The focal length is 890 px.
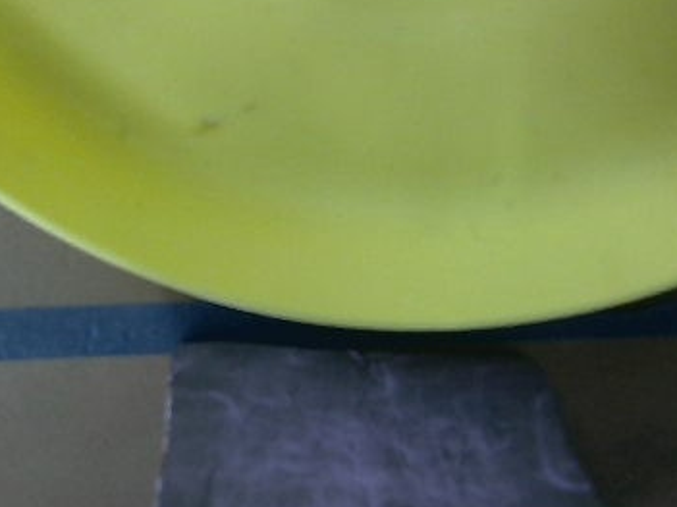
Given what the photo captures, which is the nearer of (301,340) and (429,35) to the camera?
(429,35)

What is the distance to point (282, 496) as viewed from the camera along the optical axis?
0.117 m

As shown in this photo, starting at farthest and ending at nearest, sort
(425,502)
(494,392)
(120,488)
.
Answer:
(120,488), (494,392), (425,502)

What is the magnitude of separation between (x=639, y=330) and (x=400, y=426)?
0.167 feet

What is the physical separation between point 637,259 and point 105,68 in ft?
0.265

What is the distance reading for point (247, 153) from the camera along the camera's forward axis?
0.132 meters

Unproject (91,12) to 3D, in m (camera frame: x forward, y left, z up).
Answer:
(0.123, 0.035, 0.034)

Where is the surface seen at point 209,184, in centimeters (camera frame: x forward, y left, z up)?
(13.0, 1.9, 1.0)

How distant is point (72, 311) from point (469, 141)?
0.233 ft

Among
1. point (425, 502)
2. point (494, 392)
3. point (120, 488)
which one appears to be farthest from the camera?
point (120, 488)

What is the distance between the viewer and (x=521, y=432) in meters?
0.133

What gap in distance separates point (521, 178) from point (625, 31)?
2.5 cm

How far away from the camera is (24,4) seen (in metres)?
0.121

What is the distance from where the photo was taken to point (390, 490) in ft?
0.391

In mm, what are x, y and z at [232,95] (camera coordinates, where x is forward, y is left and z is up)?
(130, 16, 23)

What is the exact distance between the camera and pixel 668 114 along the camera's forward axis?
5.24 inches

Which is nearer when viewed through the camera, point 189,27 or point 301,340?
point 189,27

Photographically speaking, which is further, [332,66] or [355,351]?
[355,351]

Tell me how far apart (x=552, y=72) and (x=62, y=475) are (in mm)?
110

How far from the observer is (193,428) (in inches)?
5.09

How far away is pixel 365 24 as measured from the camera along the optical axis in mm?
128

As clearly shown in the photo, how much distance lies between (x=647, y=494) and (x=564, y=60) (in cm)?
8.8

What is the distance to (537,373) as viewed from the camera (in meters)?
0.151
